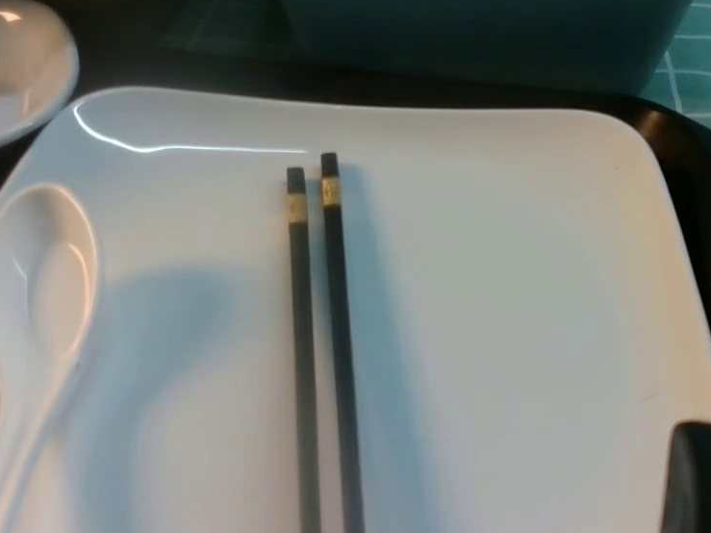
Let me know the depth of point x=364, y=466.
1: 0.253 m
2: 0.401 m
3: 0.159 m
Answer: 1
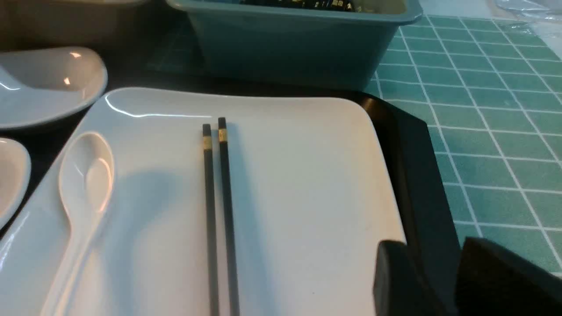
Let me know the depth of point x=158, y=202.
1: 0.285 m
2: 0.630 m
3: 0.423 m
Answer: 1
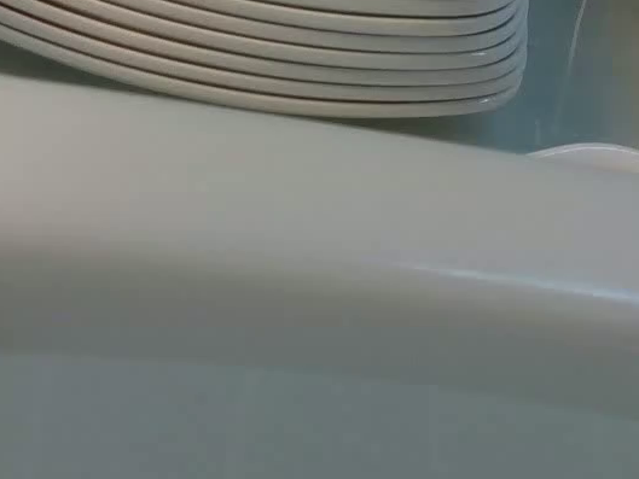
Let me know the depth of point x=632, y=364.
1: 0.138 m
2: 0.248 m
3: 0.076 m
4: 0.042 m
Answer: 1
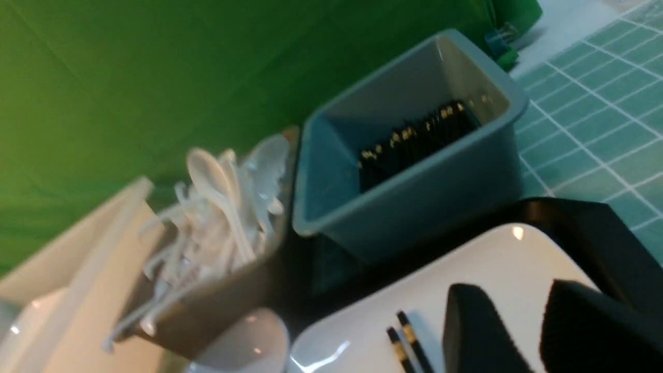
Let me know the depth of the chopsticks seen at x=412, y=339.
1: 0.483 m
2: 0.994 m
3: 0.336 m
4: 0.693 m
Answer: 3
